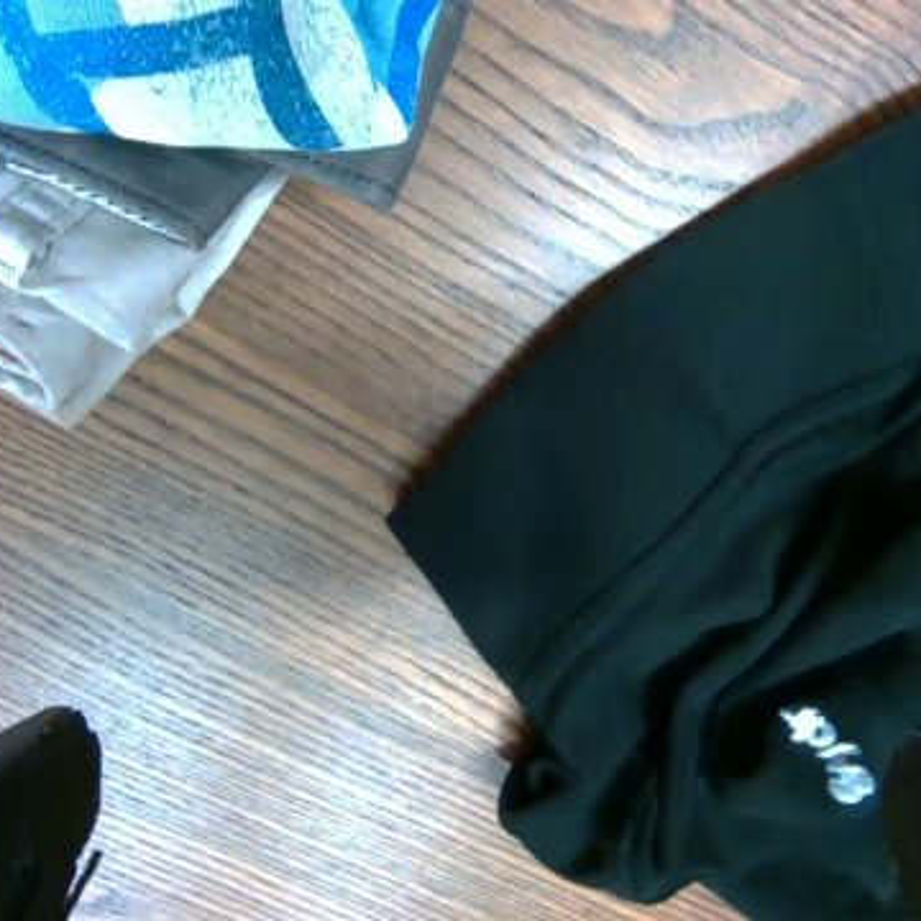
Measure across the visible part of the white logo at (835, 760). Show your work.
Actual size ~ 2.7 cm
Edge pixels: (798, 707), (863, 798)
Apparent size = sqrt((863 - 798)**2 + (798 - 707)**2) = 112 px
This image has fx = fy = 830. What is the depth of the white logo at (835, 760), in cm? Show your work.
Distance from the camera = focal length * actual size / apparent size = 830 * 2.7 / 112 = 20.0 cm
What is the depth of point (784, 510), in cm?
21.6
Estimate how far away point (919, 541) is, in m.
0.19
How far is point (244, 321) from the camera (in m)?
0.20
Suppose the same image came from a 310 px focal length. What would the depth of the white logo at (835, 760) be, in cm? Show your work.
Distance from the camera = focal length * actual size / apparent size = 310 * 2.7 / 112 = 7.5 cm
